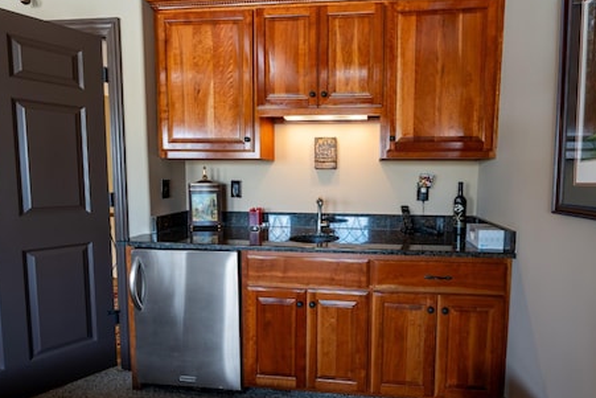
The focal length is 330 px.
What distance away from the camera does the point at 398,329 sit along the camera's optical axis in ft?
5.82

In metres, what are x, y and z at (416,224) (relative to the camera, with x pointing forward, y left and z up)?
(2.33, -0.89, -0.19)

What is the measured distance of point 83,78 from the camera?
2.30m

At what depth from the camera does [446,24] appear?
1887 mm

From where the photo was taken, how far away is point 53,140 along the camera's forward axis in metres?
2.21

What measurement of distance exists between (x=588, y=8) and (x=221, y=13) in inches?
77.8

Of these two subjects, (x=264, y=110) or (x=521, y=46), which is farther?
(x=264, y=110)

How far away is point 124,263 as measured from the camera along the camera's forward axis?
234 centimetres

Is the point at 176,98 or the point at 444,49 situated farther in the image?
the point at 176,98

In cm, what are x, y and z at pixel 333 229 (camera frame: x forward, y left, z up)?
(248, -29, -23)

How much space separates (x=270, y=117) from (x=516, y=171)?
1.53 meters

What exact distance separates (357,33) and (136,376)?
98.1 inches

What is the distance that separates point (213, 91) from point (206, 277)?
1.19m

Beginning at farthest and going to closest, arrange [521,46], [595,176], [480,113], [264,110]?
[264,110], [480,113], [521,46], [595,176]

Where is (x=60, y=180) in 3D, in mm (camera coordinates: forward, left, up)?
(2230, 1423, 106)

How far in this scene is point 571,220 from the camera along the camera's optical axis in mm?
1135

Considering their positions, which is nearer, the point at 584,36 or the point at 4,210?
the point at 584,36

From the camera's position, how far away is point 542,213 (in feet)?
4.43

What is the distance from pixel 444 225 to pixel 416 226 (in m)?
0.20

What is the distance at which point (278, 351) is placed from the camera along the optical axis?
6.36ft

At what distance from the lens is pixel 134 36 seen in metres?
2.31

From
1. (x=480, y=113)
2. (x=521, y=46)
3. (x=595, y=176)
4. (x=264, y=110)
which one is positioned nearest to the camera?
(x=595, y=176)

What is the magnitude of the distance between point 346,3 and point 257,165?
128 centimetres
